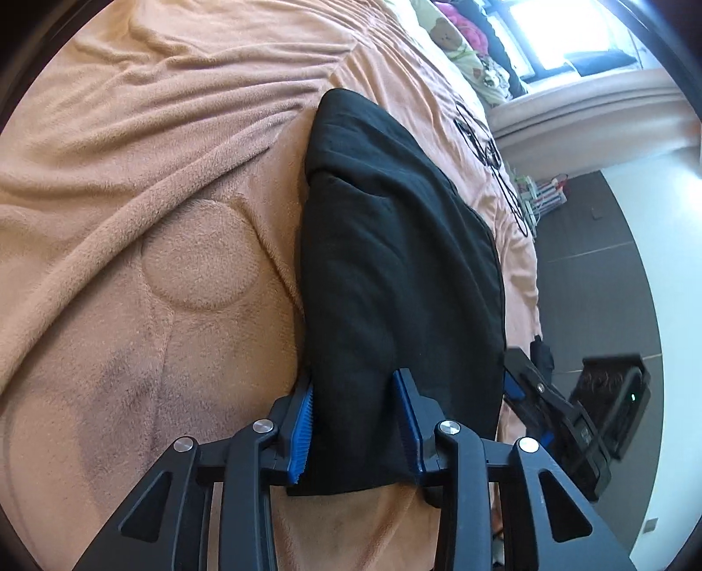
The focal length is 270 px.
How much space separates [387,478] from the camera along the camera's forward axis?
0.12 metres

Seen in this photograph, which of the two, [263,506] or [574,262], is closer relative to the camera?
[263,506]

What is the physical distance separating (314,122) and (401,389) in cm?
17.1

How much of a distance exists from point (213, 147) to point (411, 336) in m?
0.14

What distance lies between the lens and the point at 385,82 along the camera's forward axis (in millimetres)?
254

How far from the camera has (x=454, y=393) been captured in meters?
0.15

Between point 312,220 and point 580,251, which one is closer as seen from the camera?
point 312,220

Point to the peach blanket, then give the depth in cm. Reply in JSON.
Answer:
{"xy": [153, 219], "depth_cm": 7.6}

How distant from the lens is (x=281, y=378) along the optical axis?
109 millimetres

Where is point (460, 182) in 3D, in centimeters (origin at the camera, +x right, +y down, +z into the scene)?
(15.6, -17.8, 34.1)

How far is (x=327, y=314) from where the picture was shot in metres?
0.11

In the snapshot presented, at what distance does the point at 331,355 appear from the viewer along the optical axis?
105mm

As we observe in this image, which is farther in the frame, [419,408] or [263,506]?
[419,408]

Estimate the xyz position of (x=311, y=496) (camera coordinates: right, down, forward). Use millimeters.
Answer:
(-19, 90, 104)

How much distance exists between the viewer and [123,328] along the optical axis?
6.5 centimetres

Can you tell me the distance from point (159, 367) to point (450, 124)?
0.50 meters

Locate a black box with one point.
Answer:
[610,382]

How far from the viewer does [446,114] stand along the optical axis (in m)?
0.41

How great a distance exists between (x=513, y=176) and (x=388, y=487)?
1727mm

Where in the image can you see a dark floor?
(592,263)
